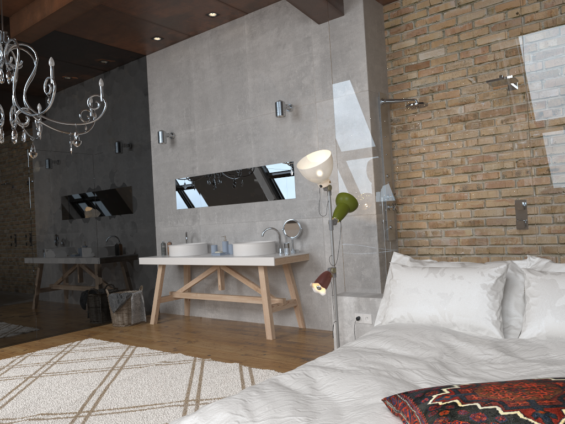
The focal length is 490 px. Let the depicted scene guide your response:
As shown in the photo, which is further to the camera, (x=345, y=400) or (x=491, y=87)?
(x=491, y=87)

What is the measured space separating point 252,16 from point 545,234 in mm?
3734

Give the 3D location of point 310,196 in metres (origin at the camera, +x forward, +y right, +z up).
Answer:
(4.86, 0.28, 0.16)

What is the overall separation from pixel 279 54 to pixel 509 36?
2.49m

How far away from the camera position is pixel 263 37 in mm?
5198

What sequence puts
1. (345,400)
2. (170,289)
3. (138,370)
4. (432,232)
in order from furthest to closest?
(170,289) → (138,370) → (432,232) → (345,400)

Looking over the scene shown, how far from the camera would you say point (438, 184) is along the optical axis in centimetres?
344

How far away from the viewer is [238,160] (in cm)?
545

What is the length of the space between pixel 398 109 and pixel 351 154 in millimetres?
498

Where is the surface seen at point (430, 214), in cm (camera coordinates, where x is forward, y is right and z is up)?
(348, 105, -2)

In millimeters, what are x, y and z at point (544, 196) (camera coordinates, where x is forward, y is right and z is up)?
(3031, 1622, 97)

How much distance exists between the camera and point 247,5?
16.8ft

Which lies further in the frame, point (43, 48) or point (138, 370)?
point (43, 48)

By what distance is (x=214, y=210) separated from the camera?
5703 millimetres

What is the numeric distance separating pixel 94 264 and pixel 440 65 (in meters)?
4.29

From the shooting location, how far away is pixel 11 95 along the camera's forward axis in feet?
16.5

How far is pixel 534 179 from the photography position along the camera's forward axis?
3.06m

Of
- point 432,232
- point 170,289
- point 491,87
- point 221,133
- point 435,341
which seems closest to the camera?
point 435,341

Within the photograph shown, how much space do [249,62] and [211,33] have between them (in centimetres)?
73

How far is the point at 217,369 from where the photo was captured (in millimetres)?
3635

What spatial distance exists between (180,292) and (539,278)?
4.03 meters

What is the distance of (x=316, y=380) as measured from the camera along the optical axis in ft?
6.98

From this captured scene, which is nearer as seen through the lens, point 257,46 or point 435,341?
point 435,341
